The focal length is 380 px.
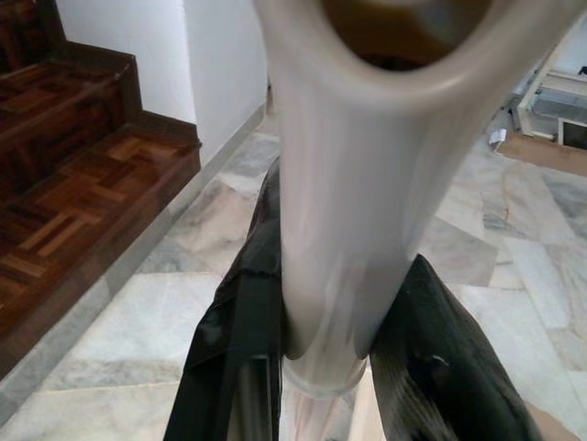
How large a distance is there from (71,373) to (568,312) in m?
1.315

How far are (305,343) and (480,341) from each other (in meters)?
0.033

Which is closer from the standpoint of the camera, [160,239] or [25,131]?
[25,131]

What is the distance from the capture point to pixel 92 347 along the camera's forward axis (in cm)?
86.0

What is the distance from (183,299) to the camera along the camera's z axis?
0.973 meters

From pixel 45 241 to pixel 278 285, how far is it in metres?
0.961

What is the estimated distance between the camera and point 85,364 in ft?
2.737

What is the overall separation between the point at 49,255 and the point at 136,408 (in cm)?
38.2

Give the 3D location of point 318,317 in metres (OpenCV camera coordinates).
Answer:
(0.004, 0.018, 0.067)

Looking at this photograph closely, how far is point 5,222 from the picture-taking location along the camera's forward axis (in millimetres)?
858

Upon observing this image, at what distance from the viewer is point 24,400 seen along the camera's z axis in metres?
0.763

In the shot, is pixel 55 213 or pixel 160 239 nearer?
pixel 55 213

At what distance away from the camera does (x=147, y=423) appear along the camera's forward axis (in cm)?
76.1

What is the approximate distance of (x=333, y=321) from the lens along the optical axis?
0.067m

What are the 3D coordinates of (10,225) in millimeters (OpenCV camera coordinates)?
(-666, 14, 856)

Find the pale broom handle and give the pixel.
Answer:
(344, 211)

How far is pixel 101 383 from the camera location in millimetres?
807
